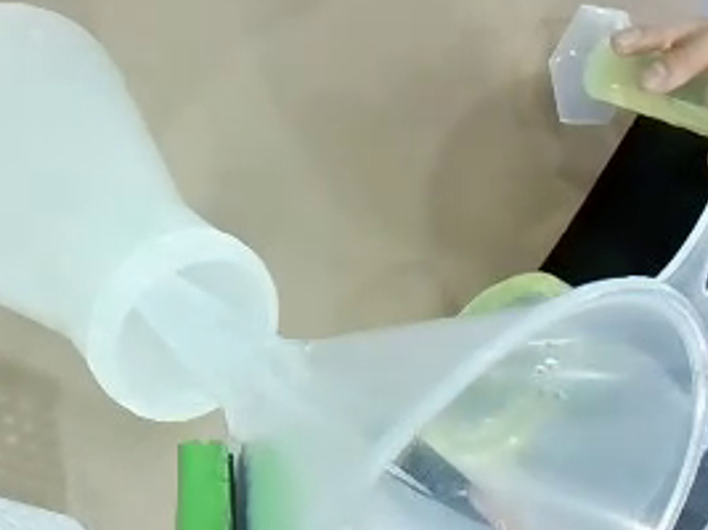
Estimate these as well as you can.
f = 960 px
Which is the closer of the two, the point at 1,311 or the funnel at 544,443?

funnel at 544,443

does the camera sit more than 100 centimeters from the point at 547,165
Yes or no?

No

